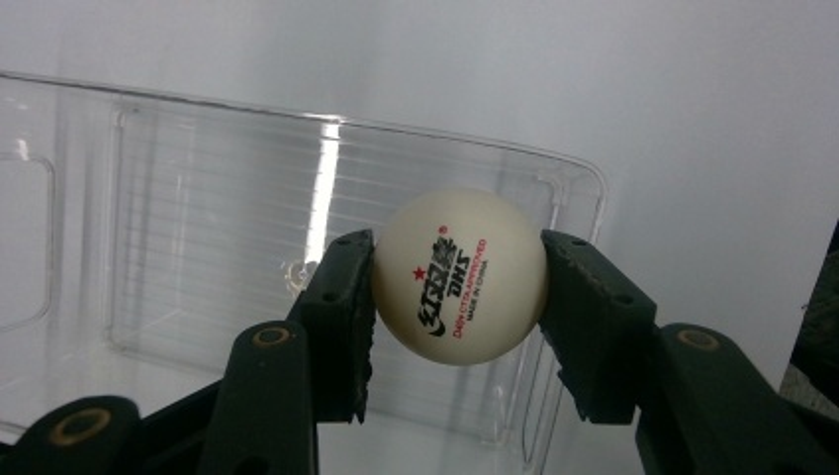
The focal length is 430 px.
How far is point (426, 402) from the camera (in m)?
0.248
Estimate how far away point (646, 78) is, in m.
0.205
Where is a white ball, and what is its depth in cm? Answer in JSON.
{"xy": [458, 256], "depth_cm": 7.8}
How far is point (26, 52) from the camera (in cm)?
25.9
